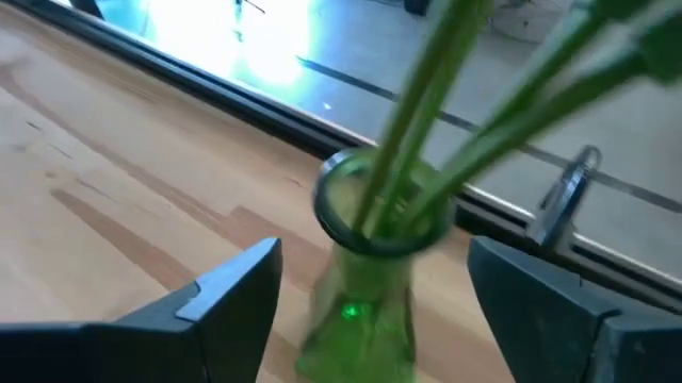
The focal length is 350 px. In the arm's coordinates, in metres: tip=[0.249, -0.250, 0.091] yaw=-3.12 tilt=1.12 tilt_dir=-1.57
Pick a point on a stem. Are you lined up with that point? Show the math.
Stem: at (488, 147)
Going straight down, the gripper lands at: (381, 250)
Error right in the image ~ 0.021 m
Error up in the image ~ 0.002 m
Image right, in the arm's axes = (cos(yaw), sin(yaw)) = (cos(-3.12), sin(-3.12)) = (-1.000, -0.022)
Image up, in the arm's axes = (-sin(yaw), cos(yaw)) = (0.022, -1.000)
Move = error right * image right + error up * image up = 0.021 * (-1.000, -0.022) + 0.002 * (0.022, -1.000) = (-0.021, -0.002) m
Goal = tip + move = (0.249, -0.250) + (-0.021, -0.002) = (0.228, -0.252) m
Length of the move = sqrt((-0.021)**2 + (-0.002)**2) = 0.021 m
Lined up (within 0.02 m)? 0.021 >= 0.02, so no
